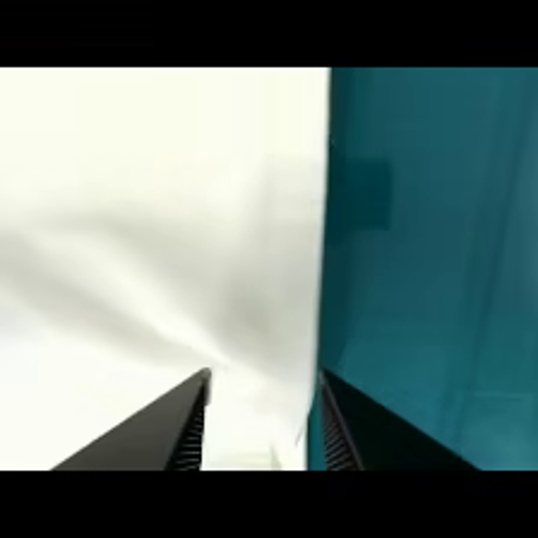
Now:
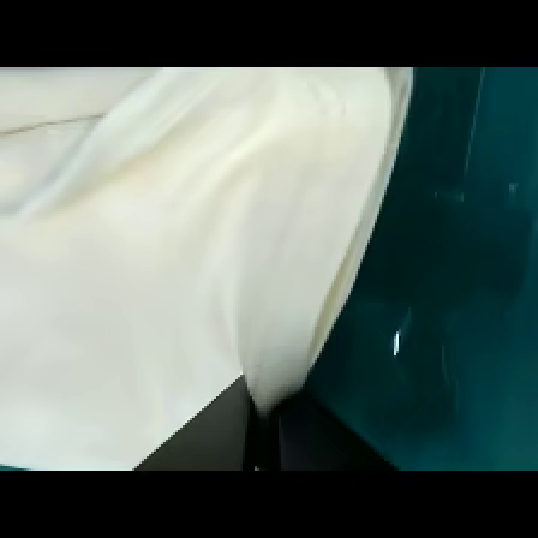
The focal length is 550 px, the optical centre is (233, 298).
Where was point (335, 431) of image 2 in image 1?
on the gripper
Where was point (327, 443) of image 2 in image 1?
on the gripper
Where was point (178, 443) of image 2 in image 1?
on the gripper
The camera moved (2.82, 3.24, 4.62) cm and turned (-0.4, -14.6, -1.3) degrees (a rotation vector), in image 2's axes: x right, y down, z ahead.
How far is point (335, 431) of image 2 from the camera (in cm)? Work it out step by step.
In image 1: it moves with the camera, so can't triangulate
Depth by eye ≈ 12.3 cm
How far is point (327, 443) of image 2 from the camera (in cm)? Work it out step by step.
In image 1: it moves with the camera, so can't triangulate
Depth by eye ≈ 11.6 cm
